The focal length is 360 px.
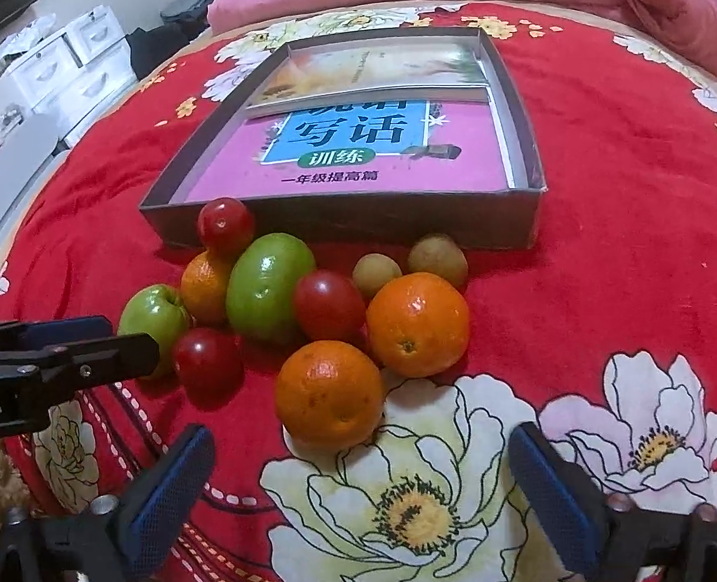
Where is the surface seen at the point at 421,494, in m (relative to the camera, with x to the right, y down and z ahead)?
(0.023, 0.073, 0.114)

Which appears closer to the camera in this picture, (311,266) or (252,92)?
(311,266)

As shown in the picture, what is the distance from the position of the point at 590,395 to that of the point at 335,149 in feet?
0.672

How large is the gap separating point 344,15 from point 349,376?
21.98 inches

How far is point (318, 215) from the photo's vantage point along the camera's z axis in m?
0.169

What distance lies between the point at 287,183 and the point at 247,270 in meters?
0.088

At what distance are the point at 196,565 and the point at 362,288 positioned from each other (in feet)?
0.507

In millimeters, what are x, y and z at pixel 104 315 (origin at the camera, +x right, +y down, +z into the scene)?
(-166, 12, 194)

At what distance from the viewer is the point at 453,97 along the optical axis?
245mm

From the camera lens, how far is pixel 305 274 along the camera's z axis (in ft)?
0.514

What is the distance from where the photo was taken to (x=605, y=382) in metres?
0.113

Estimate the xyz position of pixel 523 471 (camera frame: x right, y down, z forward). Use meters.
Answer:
(0.051, 0.054, 0.092)

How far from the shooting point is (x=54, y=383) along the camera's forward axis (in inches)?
3.38

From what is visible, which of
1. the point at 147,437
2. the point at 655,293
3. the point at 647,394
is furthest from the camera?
the point at 147,437

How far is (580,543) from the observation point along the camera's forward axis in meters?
0.055

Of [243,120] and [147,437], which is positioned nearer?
[147,437]

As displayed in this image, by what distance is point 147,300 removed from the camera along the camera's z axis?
156mm

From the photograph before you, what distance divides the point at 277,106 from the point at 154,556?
12.17 inches

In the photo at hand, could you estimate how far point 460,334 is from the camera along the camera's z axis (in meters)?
0.128

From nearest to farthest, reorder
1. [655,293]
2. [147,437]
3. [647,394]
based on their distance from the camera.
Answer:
[647,394]
[655,293]
[147,437]

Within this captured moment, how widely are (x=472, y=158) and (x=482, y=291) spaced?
9.6cm

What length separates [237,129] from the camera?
0.926 feet

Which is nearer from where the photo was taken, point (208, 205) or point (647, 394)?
point (647, 394)
